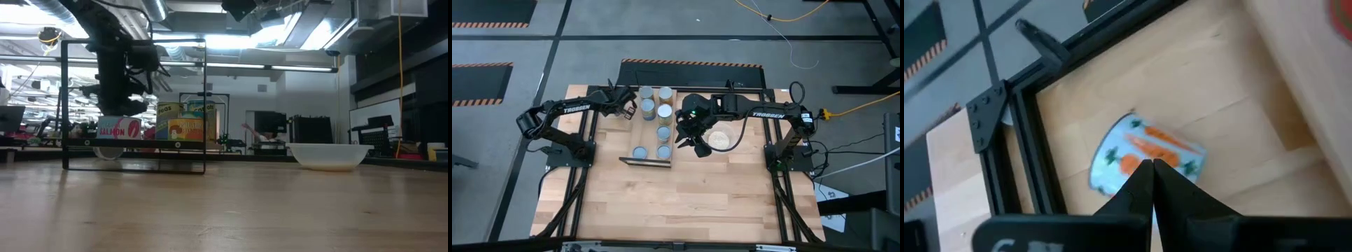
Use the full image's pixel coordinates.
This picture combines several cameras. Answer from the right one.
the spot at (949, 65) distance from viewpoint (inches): 77
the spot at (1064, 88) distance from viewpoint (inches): 9
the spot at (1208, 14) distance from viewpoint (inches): 8
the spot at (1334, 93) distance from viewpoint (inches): 5
